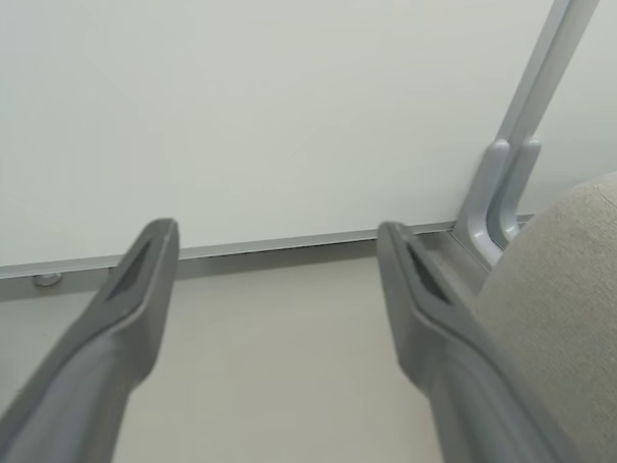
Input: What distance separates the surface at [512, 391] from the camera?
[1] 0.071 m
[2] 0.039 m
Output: 1
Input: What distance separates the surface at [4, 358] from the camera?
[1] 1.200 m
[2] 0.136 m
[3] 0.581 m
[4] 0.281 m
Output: 3
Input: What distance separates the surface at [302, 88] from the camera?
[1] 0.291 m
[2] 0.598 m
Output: 2
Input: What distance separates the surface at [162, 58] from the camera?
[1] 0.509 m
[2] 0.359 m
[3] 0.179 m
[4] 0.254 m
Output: 1
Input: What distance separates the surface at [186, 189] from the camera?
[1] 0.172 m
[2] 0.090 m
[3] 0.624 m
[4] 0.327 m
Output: 3
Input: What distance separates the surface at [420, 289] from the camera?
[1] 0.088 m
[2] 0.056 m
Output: 1
